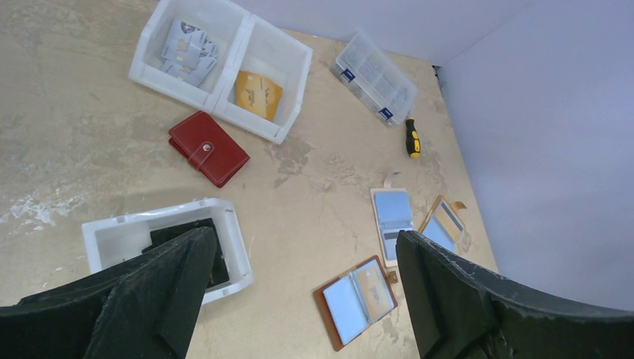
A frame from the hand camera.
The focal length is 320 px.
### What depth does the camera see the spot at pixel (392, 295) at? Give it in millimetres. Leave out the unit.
612

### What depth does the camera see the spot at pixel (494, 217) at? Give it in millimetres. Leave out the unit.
868

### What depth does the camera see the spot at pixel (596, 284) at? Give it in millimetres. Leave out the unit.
691

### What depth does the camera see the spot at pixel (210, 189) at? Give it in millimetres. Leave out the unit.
489

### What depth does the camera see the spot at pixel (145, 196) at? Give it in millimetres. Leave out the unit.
439

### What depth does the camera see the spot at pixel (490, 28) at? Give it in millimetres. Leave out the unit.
834

